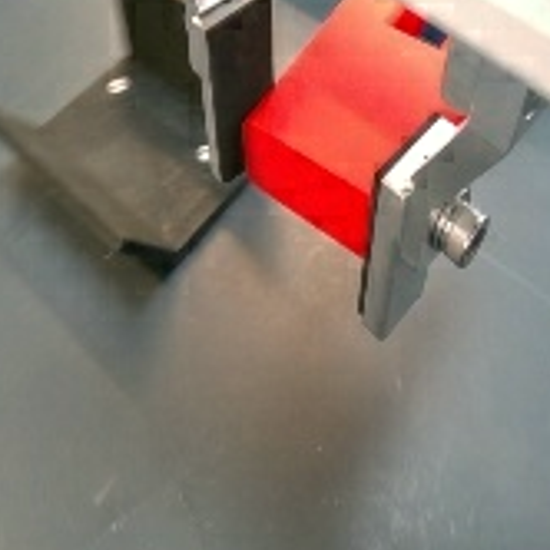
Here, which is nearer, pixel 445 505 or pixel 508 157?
pixel 445 505

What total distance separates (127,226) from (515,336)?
0.618 ft

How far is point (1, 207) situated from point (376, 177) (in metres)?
0.255

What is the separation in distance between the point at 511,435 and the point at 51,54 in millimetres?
338

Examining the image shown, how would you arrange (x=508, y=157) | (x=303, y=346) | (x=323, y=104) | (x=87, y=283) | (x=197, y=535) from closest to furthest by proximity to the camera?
1. (x=323, y=104)
2. (x=197, y=535)
3. (x=303, y=346)
4. (x=87, y=283)
5. (x=508, y=157)

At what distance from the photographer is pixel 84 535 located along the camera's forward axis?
205 mm

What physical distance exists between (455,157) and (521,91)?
1.8cm

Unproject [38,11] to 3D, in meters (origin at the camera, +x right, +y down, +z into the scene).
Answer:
(-0.173, -0.144, 0.390)

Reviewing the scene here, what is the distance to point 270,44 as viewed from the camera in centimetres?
15.0

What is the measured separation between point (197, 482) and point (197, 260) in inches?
3.61

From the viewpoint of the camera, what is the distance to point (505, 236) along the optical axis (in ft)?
0.888

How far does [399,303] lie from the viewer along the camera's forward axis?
0.127m

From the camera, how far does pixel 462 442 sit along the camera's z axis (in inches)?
8.55

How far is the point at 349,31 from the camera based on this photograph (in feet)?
0.555

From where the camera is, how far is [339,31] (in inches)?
6.67

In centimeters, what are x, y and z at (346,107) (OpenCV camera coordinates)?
(2.1, -3.6, 15.2)

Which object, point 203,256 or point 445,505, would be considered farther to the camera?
point 203,256

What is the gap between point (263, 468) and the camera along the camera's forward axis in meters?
0.216

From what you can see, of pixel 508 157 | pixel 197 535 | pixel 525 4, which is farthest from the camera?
pixel 508 157

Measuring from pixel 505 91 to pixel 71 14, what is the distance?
366 millimetres

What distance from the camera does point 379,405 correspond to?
0.746 ft

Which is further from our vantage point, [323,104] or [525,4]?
[323,104]

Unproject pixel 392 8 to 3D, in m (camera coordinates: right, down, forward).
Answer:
(0.039, -0.066, 0.173)
